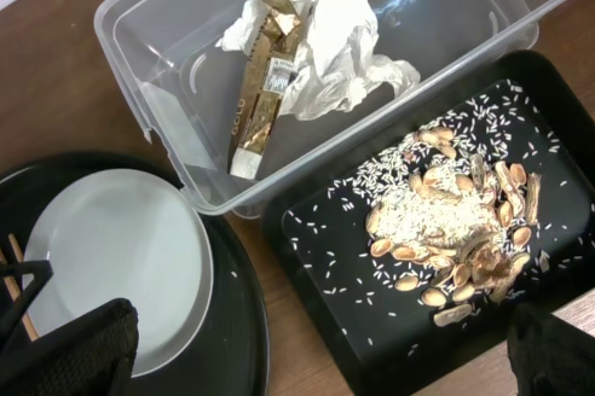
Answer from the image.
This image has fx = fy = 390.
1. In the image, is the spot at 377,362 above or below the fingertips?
In the image, the spot at 377,362 is below the fingertips.
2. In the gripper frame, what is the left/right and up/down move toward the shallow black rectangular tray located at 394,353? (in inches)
You'd move 2.5 inches right and 8.1 inches down.
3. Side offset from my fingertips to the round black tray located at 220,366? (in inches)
Looks like 3.6 inches left.
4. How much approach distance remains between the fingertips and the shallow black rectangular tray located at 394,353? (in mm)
Roughly 173 millimeters.
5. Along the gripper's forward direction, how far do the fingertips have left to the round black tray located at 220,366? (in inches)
7.0 inches from the fingertips.
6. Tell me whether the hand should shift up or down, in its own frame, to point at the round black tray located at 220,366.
You'd move down.
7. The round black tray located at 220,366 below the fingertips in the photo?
Yes.
